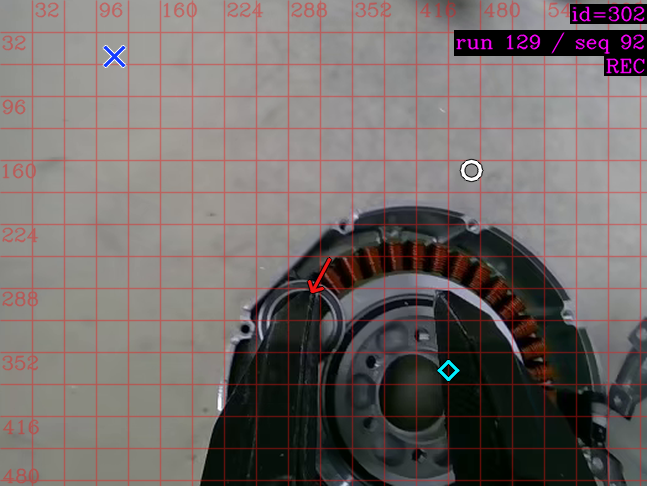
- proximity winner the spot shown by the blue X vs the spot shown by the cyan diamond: The spot shown by the cyan diamond
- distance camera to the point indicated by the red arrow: 103 millimetres
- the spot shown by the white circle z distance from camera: 149 millimetres
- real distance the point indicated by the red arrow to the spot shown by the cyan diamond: 32 millimetres
